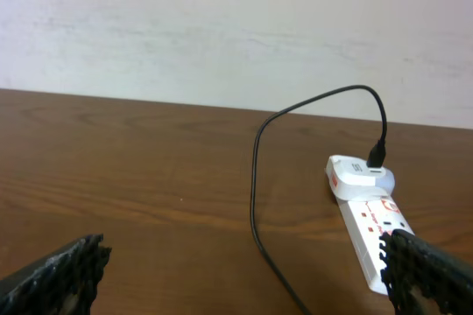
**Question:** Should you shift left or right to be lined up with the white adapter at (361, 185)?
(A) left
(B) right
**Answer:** B

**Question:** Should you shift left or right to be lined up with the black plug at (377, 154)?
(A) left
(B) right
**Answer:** B

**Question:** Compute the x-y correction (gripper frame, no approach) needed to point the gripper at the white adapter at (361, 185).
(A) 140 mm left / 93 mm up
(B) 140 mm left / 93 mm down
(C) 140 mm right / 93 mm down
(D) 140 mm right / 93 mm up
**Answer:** C

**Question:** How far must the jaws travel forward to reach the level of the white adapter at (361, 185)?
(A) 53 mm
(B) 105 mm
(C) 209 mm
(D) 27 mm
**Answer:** C

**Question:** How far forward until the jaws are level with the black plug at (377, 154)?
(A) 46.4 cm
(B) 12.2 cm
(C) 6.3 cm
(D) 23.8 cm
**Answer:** D

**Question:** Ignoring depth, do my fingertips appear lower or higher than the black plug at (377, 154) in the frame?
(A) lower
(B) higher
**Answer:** A

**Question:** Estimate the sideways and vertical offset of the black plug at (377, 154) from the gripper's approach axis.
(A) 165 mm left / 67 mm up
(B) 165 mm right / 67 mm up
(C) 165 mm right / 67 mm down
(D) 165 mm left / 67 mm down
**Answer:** C

